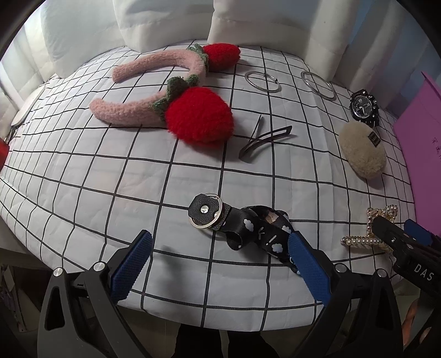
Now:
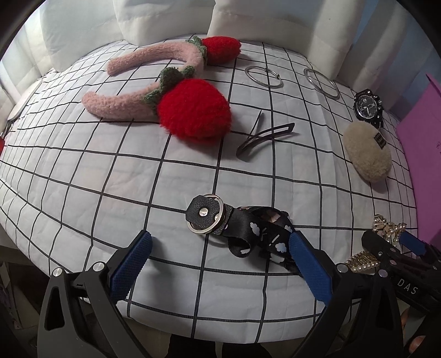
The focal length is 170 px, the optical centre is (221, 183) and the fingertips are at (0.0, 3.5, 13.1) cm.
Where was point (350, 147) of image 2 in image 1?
[345, 146]
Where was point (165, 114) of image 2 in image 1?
[173, 120]
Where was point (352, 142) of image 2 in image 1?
[347, 141]
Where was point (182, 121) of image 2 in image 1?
[189, 127]
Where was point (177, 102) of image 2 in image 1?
[183, 109]
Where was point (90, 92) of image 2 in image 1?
[97, 99]
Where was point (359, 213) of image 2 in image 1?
[355, 208]
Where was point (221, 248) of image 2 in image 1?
[224, 242]
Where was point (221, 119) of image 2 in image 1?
[225, 124]
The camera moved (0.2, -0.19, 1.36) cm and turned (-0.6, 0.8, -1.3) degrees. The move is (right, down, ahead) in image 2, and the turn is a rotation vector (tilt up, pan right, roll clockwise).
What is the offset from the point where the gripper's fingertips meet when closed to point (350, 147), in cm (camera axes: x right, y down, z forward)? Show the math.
Same point in image 1: (345, 146)
Lens distortion: too large to triangulate
Depth: about 14.8 cm
Right of the camera: about 14.6 cm
Down from the camera: about -4.1 cm
From the fingertips = (right, down, depth) - fingertips = (14.6, -4.1, 14.8) - (0.0, 3.5, 13.1) = (14.6, -7.6, 1.7) cm
Between the fingers? no
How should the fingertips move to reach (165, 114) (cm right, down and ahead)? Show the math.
Same point in image 1: (173, 120)
Lens distortion: too large to triangulate
Depth: about 12.3 cm
Right of the camera: about -4.5 cm
Down from the camera: about -5.5 cm
From the fingertips = (right, down, depth) - fingertips = (-4.5, -5.5, 12.3) - (0.0, 3.5, 13.1) = (-4.5, -9.0, -0.8) cm
Between the fingers? no
